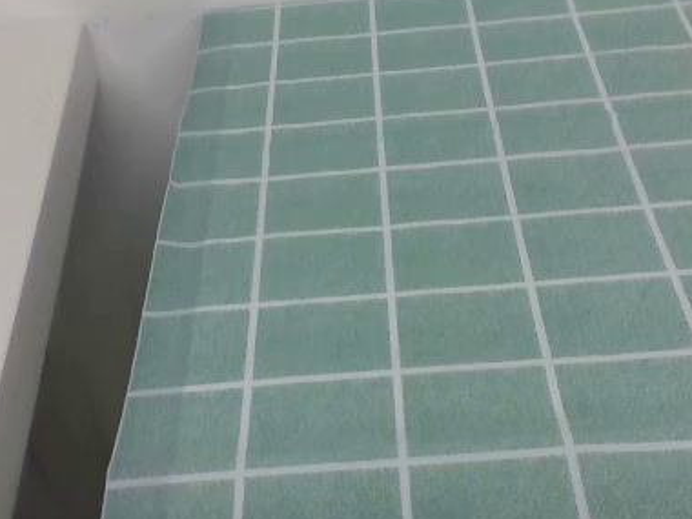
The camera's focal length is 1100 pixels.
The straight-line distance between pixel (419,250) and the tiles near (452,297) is 0.030 metres.
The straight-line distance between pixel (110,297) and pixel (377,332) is 0.278 metres.
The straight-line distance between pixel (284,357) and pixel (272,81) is 0.188 metres.
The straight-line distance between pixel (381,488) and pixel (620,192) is 0.165 metres.
